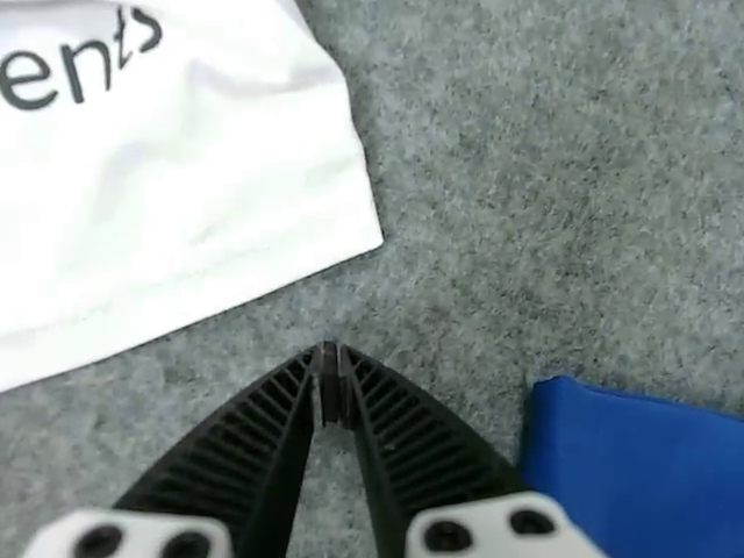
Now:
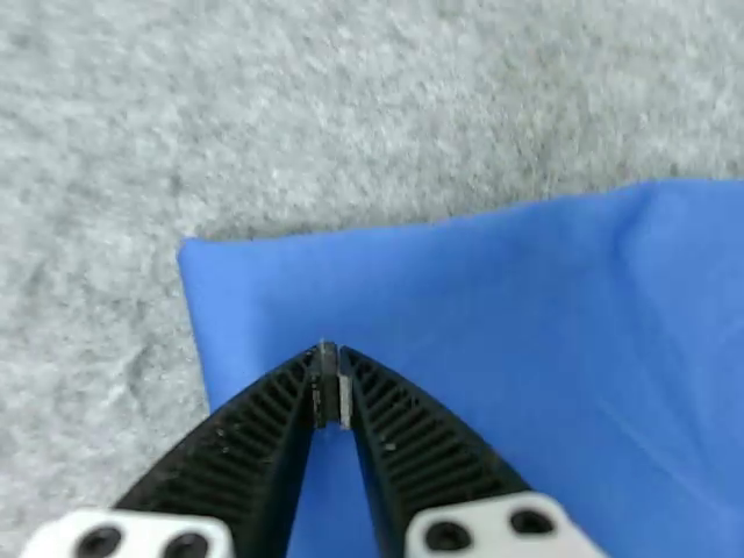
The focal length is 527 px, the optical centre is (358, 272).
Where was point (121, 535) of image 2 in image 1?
on the gripper
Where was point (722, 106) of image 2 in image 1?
out of view
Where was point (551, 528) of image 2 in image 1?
on the gripper
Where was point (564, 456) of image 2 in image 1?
out of view
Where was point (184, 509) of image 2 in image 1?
on the gripper
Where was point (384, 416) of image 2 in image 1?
on the gripper
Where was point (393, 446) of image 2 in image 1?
on the gripper
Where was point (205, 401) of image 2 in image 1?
hidden
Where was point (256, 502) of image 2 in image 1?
on the gripper
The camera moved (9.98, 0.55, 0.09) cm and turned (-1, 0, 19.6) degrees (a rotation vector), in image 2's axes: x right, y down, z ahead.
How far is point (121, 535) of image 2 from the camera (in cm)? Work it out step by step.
In image 1: it moves with the camera, so can't triangulate
Depth ≈ 7.2 cm
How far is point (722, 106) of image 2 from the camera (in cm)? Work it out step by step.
In image 1: out of view, so can't triangulate
Depth ≈ 18.7 cm
